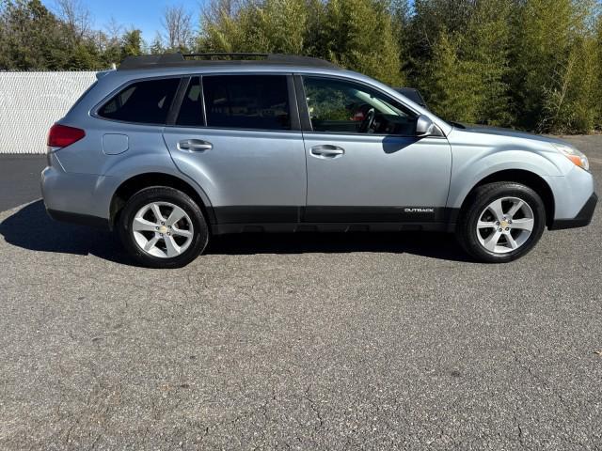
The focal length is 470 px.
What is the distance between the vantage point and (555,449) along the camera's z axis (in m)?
2.11

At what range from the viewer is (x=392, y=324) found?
3.18m

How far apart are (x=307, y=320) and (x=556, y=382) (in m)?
1.53

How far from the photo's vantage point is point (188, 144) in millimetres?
3844

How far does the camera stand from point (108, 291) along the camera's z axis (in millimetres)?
3693

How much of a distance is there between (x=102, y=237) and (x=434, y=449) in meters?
4.04

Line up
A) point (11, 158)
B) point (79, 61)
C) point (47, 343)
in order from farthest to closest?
1. point (79, 61)
2. point (11, 158)
3. point (47, 343)

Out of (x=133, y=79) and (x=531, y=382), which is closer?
(x=531, y=382)

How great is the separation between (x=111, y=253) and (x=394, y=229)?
2696mm

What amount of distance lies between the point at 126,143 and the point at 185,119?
524 mm

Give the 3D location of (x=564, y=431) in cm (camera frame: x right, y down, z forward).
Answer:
(125, 98, 221)

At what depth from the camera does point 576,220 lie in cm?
417

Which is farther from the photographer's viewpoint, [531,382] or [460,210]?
[460,210]

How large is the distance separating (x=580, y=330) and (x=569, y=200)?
1.46 m

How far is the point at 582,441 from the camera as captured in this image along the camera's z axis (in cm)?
215

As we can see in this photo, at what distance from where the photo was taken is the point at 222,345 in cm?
295

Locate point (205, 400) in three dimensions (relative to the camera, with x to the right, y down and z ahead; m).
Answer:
(-0.50, 0.92, 2.45)

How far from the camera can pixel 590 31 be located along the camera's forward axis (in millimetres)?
12008

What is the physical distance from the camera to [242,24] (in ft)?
42.4

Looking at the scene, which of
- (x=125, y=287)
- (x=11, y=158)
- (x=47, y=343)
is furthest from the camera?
(x=11, y=158)

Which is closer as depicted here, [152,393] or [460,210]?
[152,393]

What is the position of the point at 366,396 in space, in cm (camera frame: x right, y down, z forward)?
(34, 91, 246)

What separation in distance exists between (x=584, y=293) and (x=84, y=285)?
398 cm
